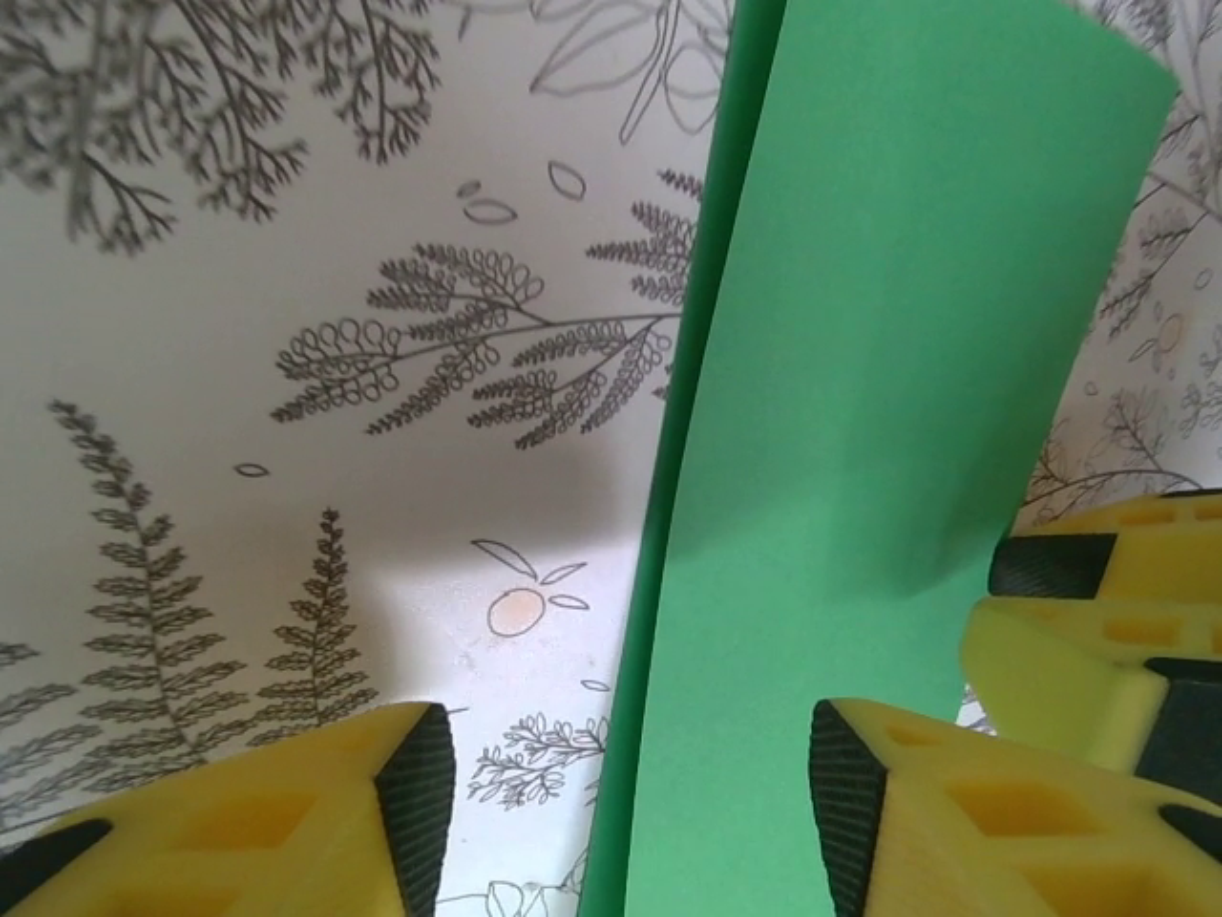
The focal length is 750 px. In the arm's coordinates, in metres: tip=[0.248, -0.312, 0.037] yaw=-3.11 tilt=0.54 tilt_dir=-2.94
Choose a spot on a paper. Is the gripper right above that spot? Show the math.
Paper: pixel (879, 383)
Where the gripper would land: (556, 645)
Offset right in the picture ≈ 0.060 m
Offset up in the picture ≈ 0.032 m
Picture right, in the arm's axes = (cos(yaw), sin(yaw)) = (cos(-3.11), sin(-3.11)) = (-1.000, -0.032)
Picture up, in the arm's axes = (-sin(yaw), cos(yaw)) = (0.032, -1.000)
Move = offset right × picture right + offset up × picture up = 0.060 × (-1.000, -0.032) + 0.032 × (0.032, -1.000) = (-0.059, -0.034) m
Goal = tip + move = (0.248, -0.312) + (-0.059, -0.034) = (0.189, -0.346) m
Length of the move = √((-0.059)² + (-0.034)²) = 0.068 m
Lined up (within 0.02 m)? 0.068 ≥ 0.02, so no
